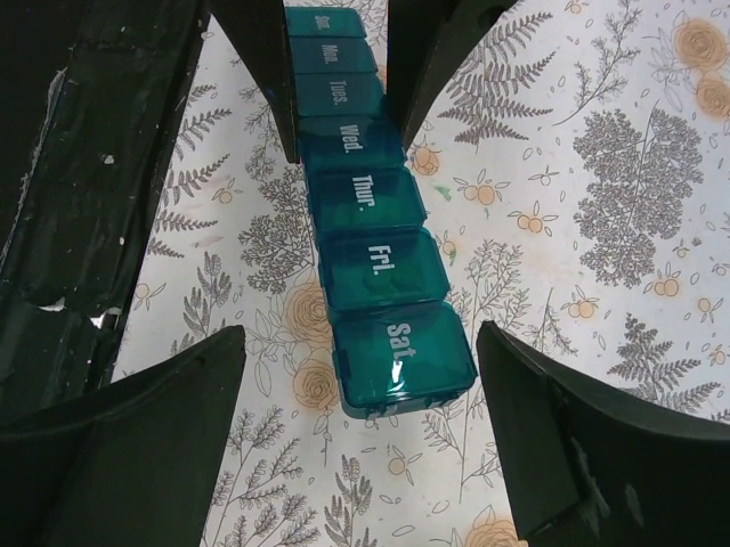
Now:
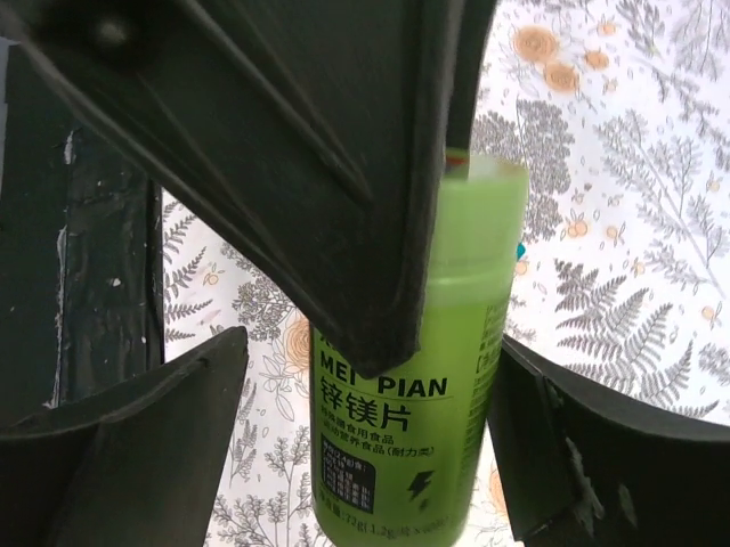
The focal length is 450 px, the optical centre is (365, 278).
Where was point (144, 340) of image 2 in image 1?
[122, 241]
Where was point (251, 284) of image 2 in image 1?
[269, 219]
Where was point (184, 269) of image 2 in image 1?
[194, 173]
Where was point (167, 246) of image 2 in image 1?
[182, 137]
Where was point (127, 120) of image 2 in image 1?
moved
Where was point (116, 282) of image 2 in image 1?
[109, 159]
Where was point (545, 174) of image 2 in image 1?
[654, 210]
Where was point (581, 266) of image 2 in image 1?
[654, 332]
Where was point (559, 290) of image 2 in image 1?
[620, 350]
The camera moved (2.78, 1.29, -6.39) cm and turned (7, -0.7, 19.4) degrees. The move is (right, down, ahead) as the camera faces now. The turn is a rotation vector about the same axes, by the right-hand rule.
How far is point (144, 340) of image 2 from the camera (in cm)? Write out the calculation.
In image 1: (122, 241)
Lens distortion: small
With the camera's turn undone = (122, 241) rotated by (-7, 0.7, -19.4) degrees = (138, 377)
Shift in y = 377 - 340 = 37 px
Pixels from centre = 377 - 278 = 99 px
Depth = (focal length · move down - pixels from centre · move ahead) / shift = (450 · 1.29 - 99 · (-6.39)) / 37 = (580.5 - (-632.61)) / 37 = 1213.11 / 37 = 32.8 cm
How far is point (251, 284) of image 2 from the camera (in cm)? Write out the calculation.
In image 1: (269, 219)
Lens distortion: small
With the camera's turn undone = (269, 219) rotated by (-7, 0.7, -19.4) degrees = (270, 307)
Shift in y = 307 - 284 = 23 px
Pixels from centre = 307 - 278 = 29 px
Depth = (focal length · move down - pixels from centre · move ahead) / shift = (450 · 1.29 - 29 · (-6.39)) / 23 = (580.5 - (-185.31)) / 23 = 765.81 / 23 = 33.3 cm
